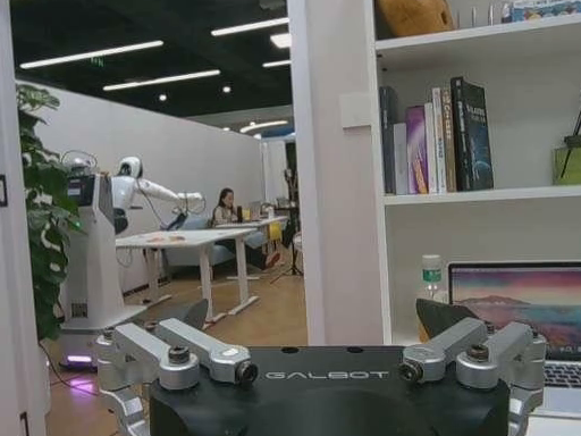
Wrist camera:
Question: depth from camera for point column 235, row 200
I need it in m.
Answer: 6.17 m

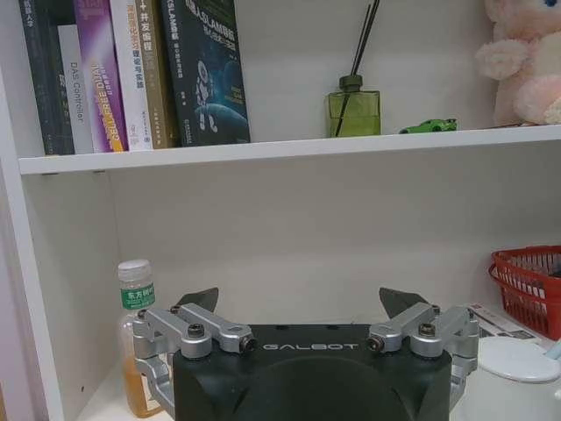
Question: depth from camera for point column 372, row 44
I need it in m.
Answer: 0.62 m

